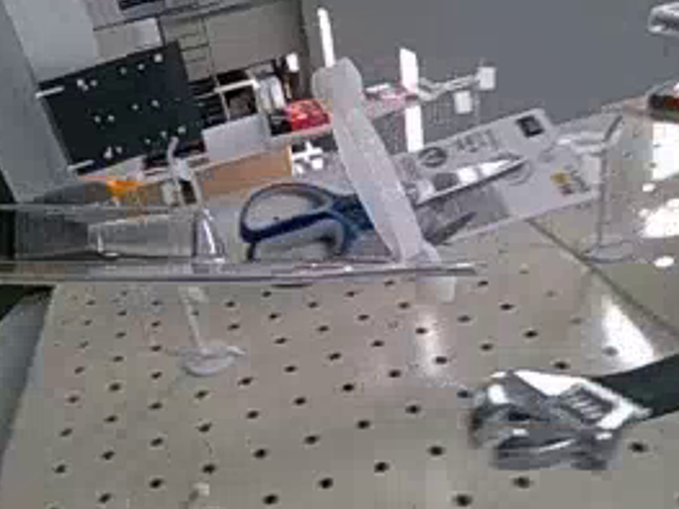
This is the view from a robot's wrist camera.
The range from the camera to the card near 538,187 is 0.3 meters.
Seen from the camera, the surface at 499,40 lies at a depth of 2.8 meters.
The camera sees the surface at 515,58 at a depth of 2.7 meters.
Compared with the surface at 499,308, the surface at 202,40 is farther from the lens by 5.4 meters.
